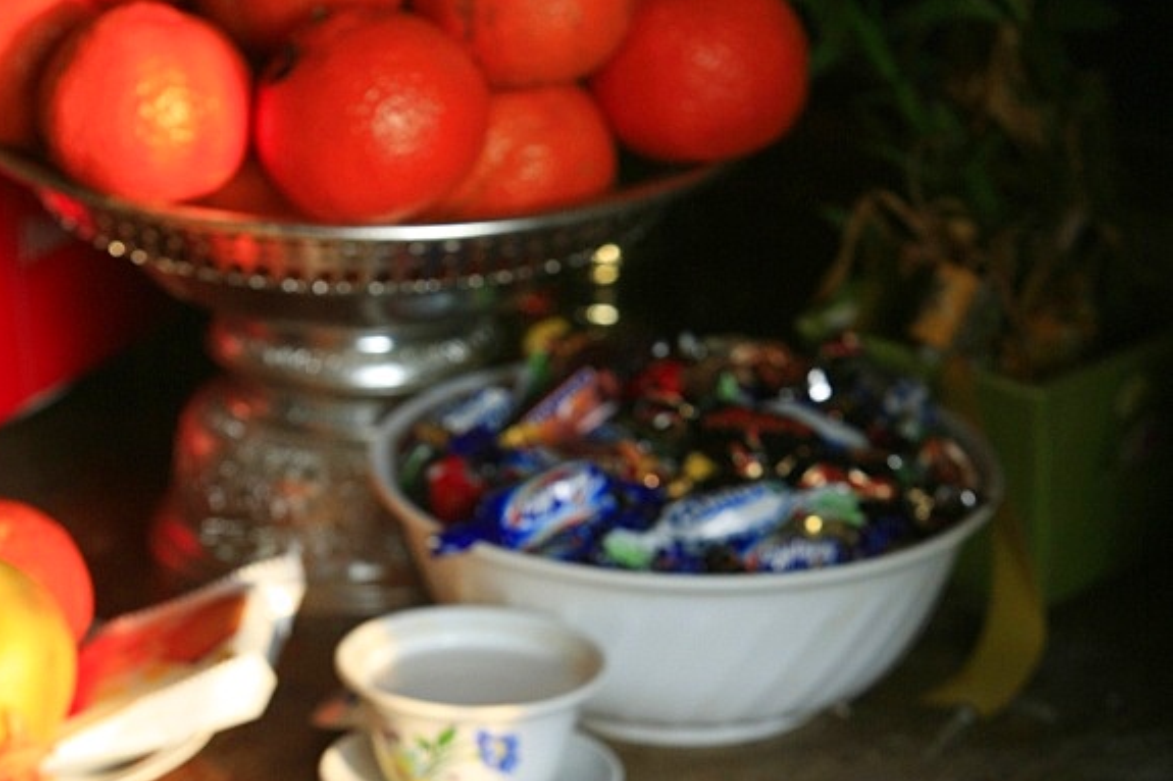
Taking depth into account, the silver pedestal fruit bowl at (331, 353) and the colorful candy pile at (694, 459) are 0.5 feet apart.
From the lens, the spot at (757, 549) is about 4.5 feet away.
In this image, the depth of the colorful candy pile at (694, 459) is roughly 4.7 feet.
The camera sees the white ceramic bowl at (694, 620) at a depth of 4.5 feet.
The estimated distance from the spot at (319, 54) to the white ceramic bowl at (694, 620) is 0.8 feet.
